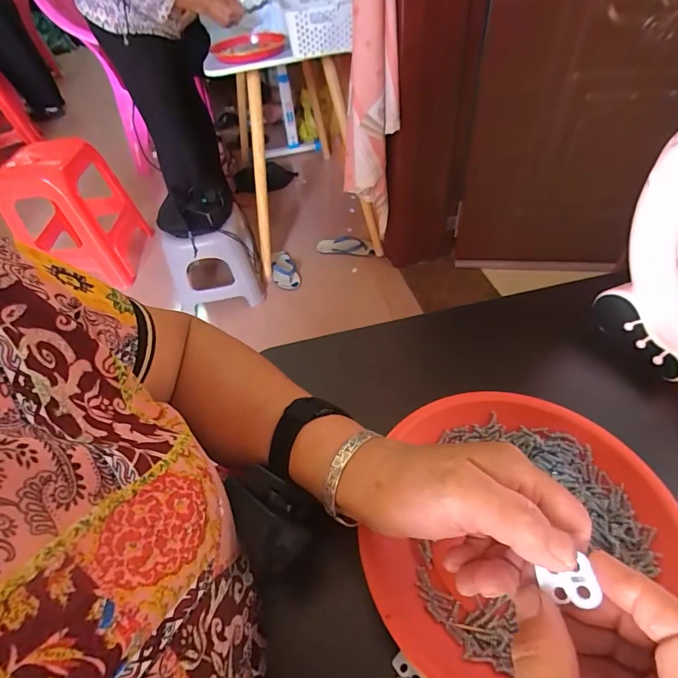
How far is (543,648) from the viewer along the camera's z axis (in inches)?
6.66

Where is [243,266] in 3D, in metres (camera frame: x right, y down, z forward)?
(-0.343, -0.259, 1.463)

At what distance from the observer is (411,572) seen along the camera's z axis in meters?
0.270

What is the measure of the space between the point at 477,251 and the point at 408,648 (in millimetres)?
1503

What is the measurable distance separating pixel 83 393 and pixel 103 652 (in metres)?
0.119

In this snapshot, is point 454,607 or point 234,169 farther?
point 234,169

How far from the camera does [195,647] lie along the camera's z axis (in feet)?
0.630

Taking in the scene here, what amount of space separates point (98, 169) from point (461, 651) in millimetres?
1910

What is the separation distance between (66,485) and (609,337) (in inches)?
16.26

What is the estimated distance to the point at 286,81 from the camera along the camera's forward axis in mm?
2102

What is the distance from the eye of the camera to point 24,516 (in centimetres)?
15.9

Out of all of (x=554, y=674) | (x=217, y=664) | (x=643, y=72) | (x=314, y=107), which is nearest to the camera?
(x=554, y=674)

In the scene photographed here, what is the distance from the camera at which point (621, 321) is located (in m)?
0.365

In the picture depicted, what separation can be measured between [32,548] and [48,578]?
1.3 centimetres

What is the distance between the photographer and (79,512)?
0.576ft

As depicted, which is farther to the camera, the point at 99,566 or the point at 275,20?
the point at 275,20

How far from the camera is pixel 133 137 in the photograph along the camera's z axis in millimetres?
2137

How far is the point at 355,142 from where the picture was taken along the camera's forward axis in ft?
4.027

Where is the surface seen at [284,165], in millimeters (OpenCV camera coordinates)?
(-312, -987, 2327)

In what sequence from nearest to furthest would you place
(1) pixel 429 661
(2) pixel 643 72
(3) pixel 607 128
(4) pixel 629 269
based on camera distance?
(1) pixel 429 661 → (4) pixel 629 269 → (2) pixel 643 72 → (3) pixel 607 128

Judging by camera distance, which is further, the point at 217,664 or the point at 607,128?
the point at 607,128

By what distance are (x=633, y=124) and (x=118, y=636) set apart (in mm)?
1574

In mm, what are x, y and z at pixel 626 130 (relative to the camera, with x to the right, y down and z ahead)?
(830, -606, 1220)
